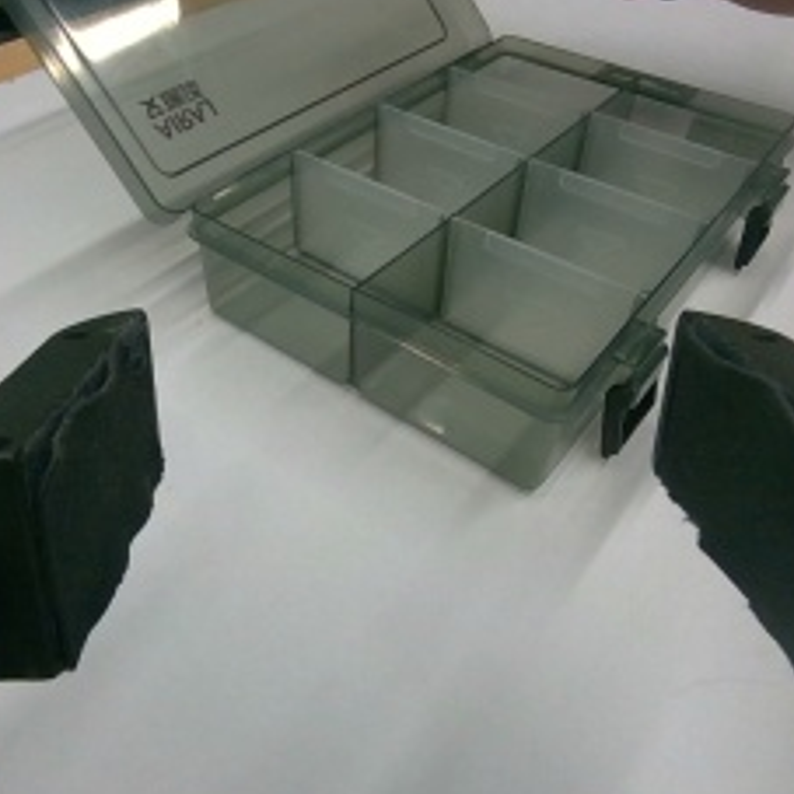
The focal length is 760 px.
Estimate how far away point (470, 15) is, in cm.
33.6
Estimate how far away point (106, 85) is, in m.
0.24
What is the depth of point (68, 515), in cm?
7.8
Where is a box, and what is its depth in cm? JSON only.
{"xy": [550, 169], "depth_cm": 25.6}
